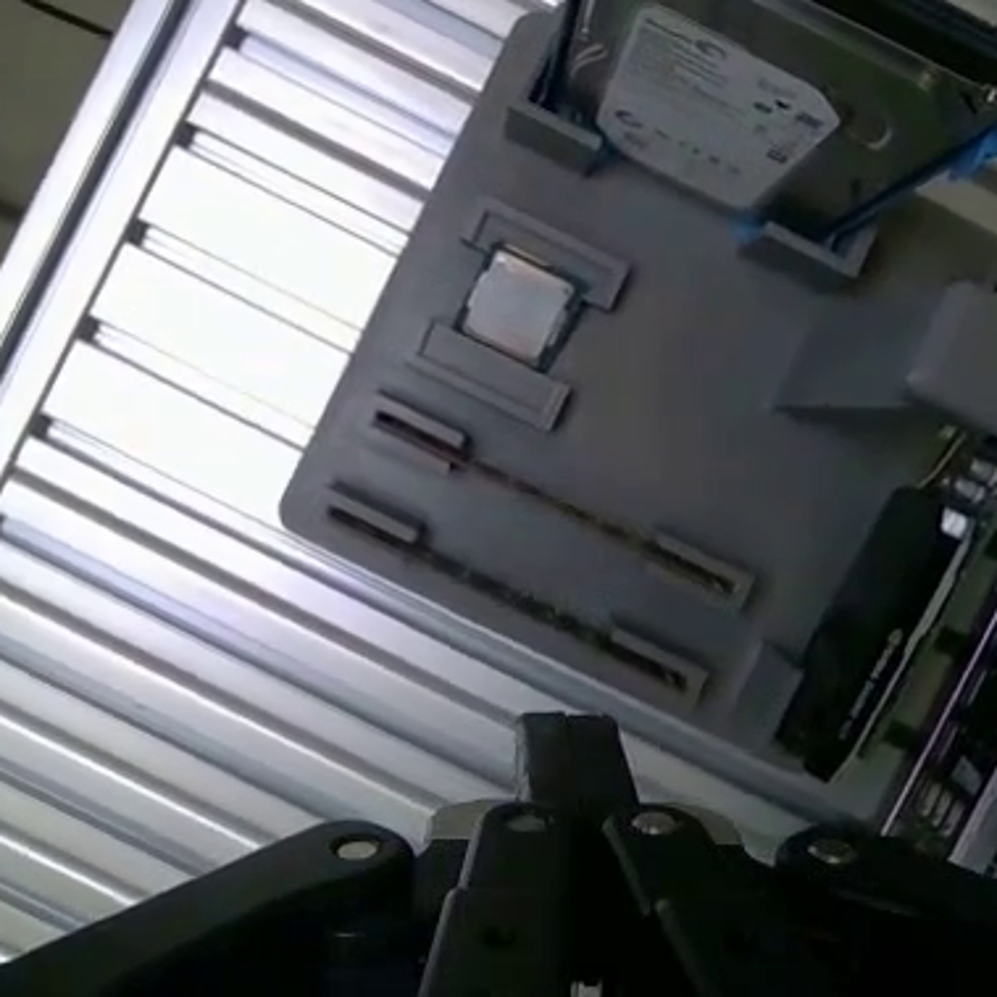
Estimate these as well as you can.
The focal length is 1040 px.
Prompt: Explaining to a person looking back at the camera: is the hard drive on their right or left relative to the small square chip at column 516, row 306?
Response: left

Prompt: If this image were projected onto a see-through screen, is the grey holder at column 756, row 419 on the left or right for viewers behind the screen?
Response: left

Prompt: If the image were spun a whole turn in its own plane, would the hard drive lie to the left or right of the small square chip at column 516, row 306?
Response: right

